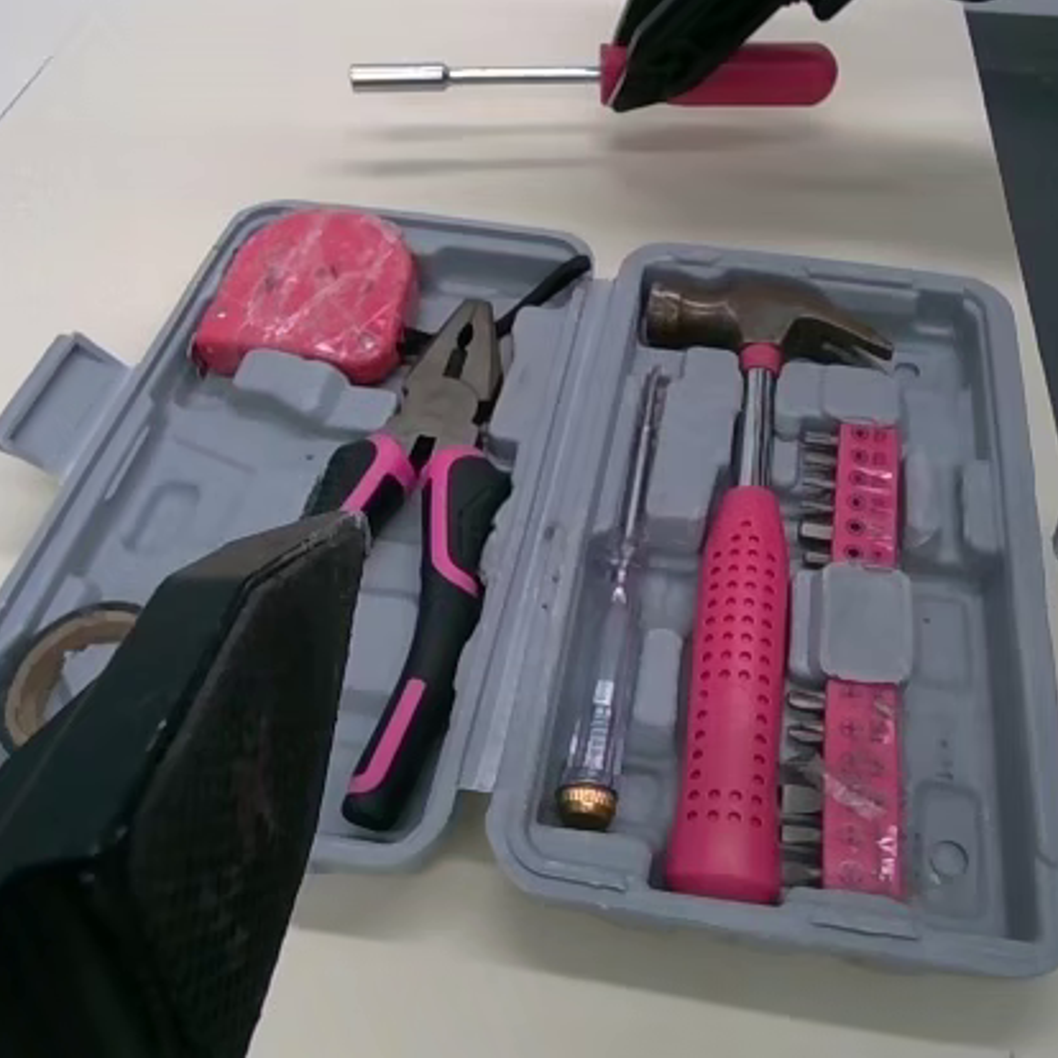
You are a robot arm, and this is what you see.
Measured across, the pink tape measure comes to 58 millimetres.
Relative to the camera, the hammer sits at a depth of 225 millimetres.
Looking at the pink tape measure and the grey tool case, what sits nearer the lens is the grey tool case.
